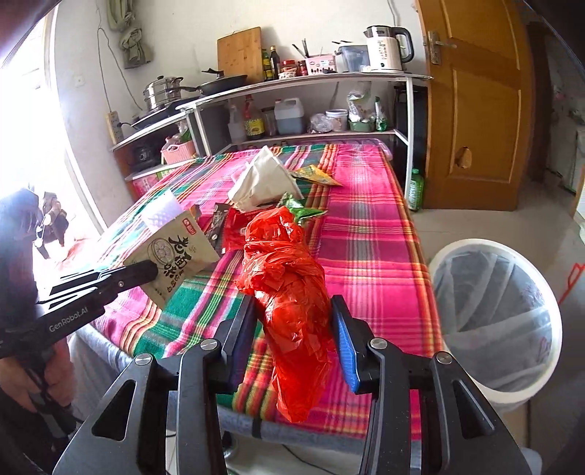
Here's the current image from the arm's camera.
Input: Measured from the camera, is the crumpled red plastic bag at (289,284) farther than the spot at (467,274)?
Output: no
Input: Measured from the camera, is the spot at (445,259) farther than the spot at (191,304)?
Output: yes
Input: Measured from the camera, is the spot at (308,276) farther than the spot at (450,137)?
Output: no
Input: Measured from the camera, is the spot at (275,269) farther than the spot at (106,322)?
Output: no
